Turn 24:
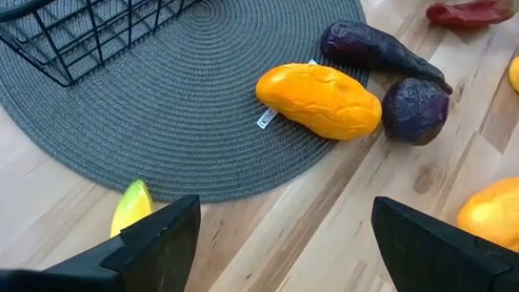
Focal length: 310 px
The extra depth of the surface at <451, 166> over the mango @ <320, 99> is 6.8 cm.
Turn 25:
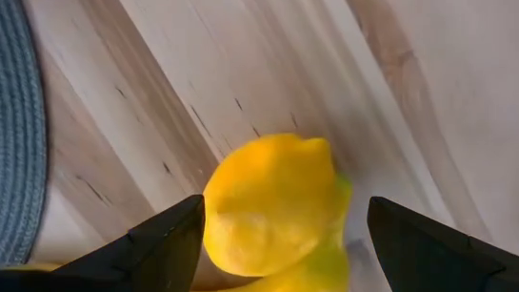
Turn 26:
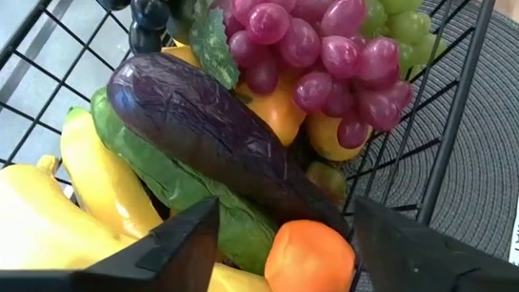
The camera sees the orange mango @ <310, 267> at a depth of 13.1 cm.
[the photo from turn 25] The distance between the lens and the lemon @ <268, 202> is 11.3 cm.
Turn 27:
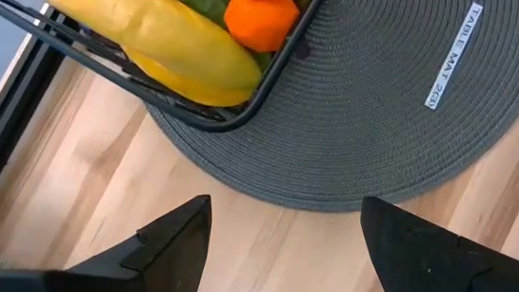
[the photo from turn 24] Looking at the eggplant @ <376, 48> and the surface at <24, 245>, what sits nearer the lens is the surface at <24, 245>.
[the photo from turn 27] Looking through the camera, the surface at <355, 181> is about 24.9 cm away.
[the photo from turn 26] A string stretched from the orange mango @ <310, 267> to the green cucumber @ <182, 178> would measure 7.6 cm.
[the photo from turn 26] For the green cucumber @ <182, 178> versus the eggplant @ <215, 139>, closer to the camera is the eggplant.
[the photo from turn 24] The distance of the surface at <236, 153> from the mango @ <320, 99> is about 8.5 cm.
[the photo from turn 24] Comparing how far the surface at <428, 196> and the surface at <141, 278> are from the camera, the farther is the surface at <428, 196>.
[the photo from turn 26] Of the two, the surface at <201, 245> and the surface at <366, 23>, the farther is the surface at <366, 23>.
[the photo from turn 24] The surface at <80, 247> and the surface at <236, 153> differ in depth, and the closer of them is the surface at <80, 247>.
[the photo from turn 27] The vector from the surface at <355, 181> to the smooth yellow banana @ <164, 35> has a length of 17.7 cm.
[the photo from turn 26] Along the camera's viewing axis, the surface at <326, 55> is 14.1 cm out.
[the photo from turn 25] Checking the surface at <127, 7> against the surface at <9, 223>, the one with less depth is the surface at <127, 7>.
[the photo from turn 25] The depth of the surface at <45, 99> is 15.5 cm.
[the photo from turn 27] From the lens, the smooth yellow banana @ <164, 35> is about 16.1 cm away.
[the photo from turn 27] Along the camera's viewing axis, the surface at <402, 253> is 8.0 cm out.
